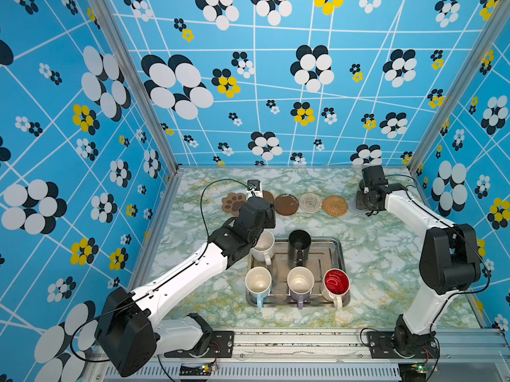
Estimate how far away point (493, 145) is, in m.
0.80
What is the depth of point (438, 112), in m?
1.02
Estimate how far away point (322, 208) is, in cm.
106.9
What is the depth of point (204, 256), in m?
0.52
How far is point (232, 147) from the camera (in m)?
1.19
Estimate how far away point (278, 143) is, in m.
1.18
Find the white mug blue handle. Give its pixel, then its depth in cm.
(258, 279), 85.9 cm
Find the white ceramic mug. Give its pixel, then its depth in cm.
(265, 246), 94.9 cm
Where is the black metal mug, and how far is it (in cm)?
(299, 241), 91.8 cm
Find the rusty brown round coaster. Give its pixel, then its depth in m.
(286, 204), 1.089 m
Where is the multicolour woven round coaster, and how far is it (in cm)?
(309, 203), 108.5 cm
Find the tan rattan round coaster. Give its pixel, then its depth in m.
(334, 205), 1.080 m
